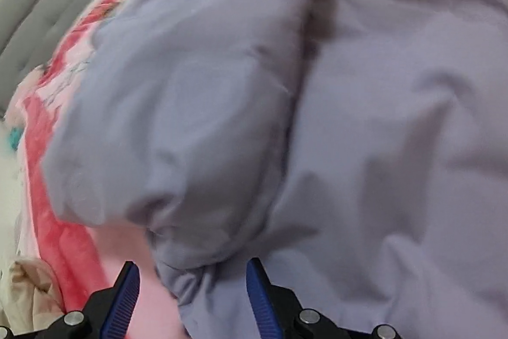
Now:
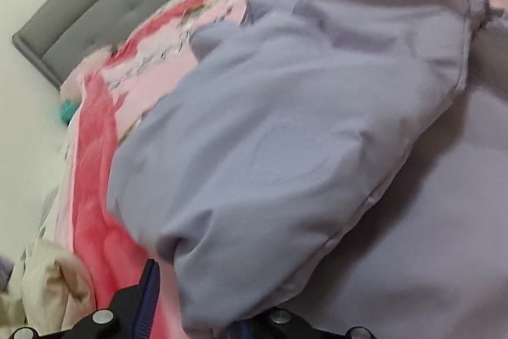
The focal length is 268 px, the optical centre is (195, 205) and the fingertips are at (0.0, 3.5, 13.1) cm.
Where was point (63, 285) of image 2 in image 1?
[28, 281]
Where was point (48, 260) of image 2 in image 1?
[11, 264]
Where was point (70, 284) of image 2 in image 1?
[33, 279]
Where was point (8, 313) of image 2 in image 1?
out of view
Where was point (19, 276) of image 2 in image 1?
out of view
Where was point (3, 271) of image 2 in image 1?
out of view
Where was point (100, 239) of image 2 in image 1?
[57, 239]
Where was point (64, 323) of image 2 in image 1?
[33, 312]
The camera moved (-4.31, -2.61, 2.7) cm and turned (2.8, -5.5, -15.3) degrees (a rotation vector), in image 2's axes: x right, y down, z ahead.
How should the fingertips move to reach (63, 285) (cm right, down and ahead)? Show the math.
Same point in image 1: (28, 281)
Lens distortion: too large to triangulate
Estimated depth ≈ 19.5 cm
Right of the camera ≈ -10.9 cm
Down from the camera ≈ 6.5 cm
From the fingertips = (right, down, depth) - fingertips = (-10.9, 6.5, 19.5) - (0.0, 3.5, 13.1) = (-10.9, 3.0, 6.4) cm
Between the fingers? no
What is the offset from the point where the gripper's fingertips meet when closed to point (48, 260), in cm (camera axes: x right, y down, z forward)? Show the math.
Same point in image 1: (11, 264)
Lens distortion: too large to triangulate
Estimated depth ≈ 19.6 cm
Right of the camera ≈ -12.3 cm
Down from the camera ≈ 4.6 cm
From the fingertips = (right, down, depth) - fingertips = (-12.3, 4.6, 19.6) - (0.0, 3.5, 13.1) = (-12.3, 1.1, 6.5) cm
Between the fingers? no
